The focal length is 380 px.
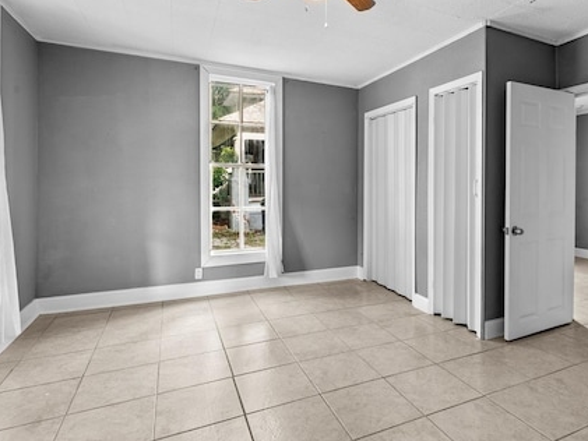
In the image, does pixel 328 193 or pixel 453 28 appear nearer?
pixel 453 28

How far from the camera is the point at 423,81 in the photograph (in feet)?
11.8

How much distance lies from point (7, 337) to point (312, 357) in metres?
2.14

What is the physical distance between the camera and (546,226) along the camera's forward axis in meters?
2.97

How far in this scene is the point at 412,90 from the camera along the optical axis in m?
3.80

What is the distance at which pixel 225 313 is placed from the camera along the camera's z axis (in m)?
3.95

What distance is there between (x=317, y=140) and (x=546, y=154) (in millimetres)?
2676

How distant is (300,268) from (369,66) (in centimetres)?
258

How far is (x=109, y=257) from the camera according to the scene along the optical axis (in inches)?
166

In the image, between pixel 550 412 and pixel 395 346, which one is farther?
pixel 395 346

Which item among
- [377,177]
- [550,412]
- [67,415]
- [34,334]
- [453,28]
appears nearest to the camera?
[550,412]

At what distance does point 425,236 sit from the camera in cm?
376

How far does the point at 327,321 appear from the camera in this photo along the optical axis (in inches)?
141

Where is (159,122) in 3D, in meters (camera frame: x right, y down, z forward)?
(-1.39, -1.07, 4.25)

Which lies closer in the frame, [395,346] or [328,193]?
[395,346]

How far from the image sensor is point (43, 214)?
4019 mm

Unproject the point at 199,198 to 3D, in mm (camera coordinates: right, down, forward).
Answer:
(-1013, -259, 4419)

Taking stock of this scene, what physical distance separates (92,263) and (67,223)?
45 centimetres

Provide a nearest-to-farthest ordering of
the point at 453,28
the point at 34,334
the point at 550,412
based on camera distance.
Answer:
the point at 550,412 < the point at 453,28 < the point at 34,334

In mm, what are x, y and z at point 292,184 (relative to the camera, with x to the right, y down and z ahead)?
(15, -457, 4765)

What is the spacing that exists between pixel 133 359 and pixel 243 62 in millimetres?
3019

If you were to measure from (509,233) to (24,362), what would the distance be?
3.69m

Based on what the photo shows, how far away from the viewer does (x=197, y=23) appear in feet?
10.5
